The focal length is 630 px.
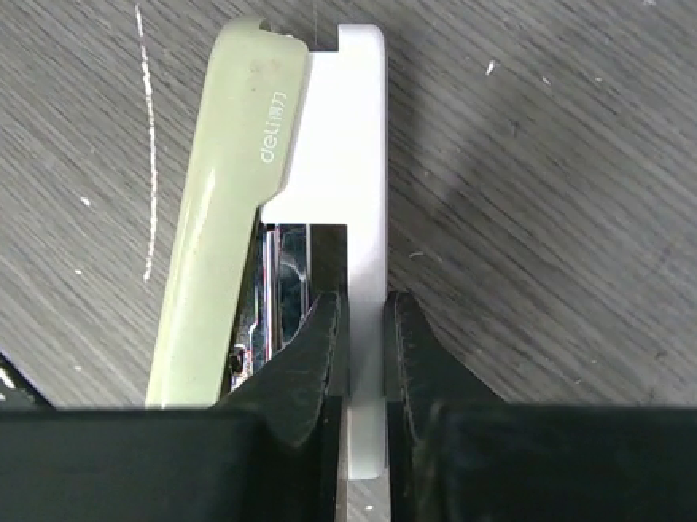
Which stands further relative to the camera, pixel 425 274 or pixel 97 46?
pixel 97 46

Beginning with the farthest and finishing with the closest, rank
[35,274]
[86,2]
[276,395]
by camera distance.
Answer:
1. [35,274]
2. [86,2]
3. [276,395]

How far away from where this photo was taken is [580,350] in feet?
0.496

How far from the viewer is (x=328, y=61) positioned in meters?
0.130

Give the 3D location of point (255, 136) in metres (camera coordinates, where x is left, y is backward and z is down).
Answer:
(0.019, -0.130, -0.026)

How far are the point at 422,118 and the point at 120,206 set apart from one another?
0.318 ft

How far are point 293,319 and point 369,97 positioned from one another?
0.052 metres

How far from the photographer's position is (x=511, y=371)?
15.8cm

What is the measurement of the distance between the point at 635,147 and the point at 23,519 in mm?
139

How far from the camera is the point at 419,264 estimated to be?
0.161m

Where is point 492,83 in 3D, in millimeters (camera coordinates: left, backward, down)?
(-34, -146, -42)

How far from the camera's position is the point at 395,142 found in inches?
6.19

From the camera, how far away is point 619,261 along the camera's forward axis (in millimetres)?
144

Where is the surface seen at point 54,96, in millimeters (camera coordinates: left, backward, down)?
(90, -192, -50)

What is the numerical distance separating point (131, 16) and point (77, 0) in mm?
20

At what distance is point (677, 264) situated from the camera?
0.458ft

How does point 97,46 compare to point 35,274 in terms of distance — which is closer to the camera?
point 97,46

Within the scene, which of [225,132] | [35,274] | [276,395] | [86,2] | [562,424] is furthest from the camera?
[35,274]

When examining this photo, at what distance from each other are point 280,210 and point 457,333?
5.8 centimetres

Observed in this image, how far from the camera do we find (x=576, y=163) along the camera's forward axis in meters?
0.143

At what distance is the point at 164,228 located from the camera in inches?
7.37

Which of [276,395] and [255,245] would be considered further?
[255,245]
